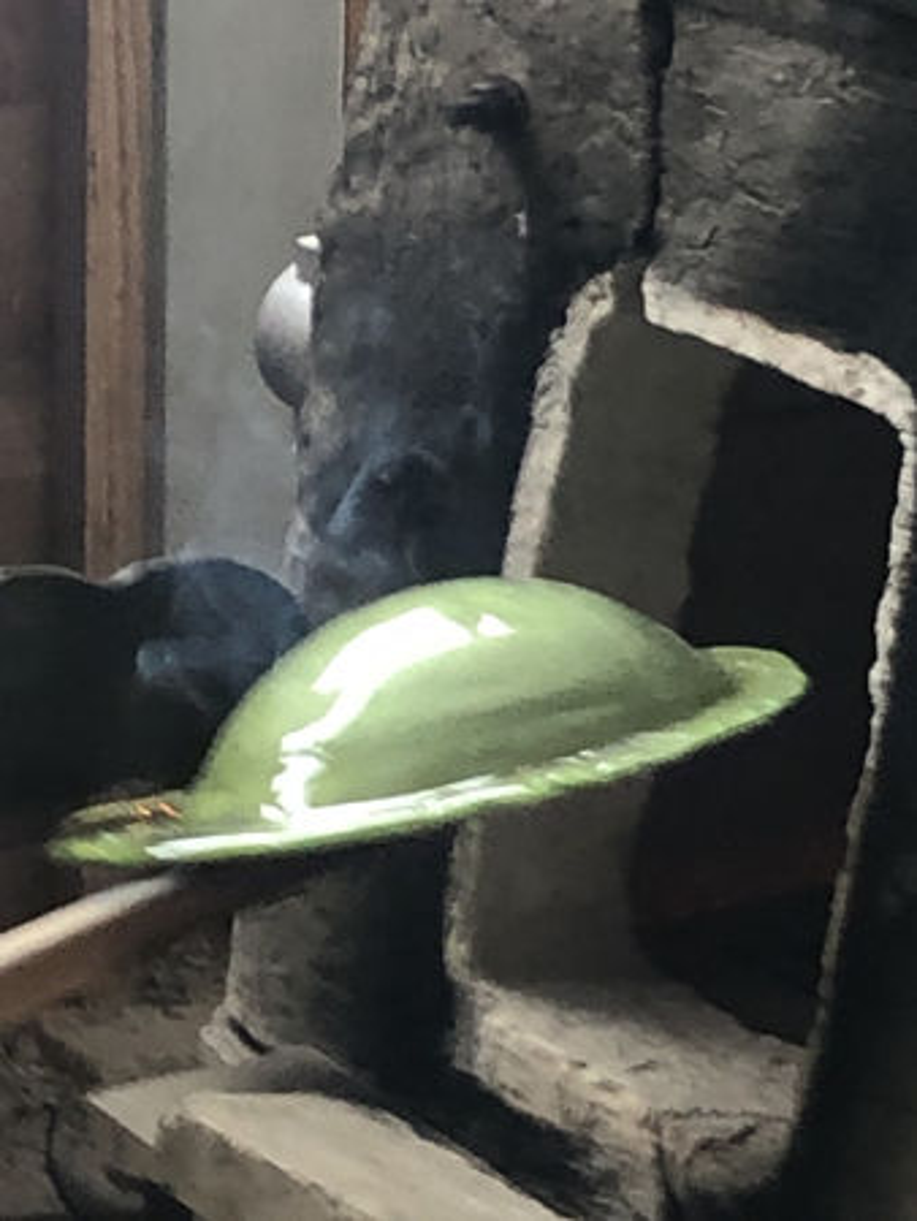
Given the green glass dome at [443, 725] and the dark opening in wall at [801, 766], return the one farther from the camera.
the dark opening in wall
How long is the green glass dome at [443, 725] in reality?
about 33.3 centimetres
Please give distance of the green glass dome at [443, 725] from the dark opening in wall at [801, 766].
about 70.3 centimetres
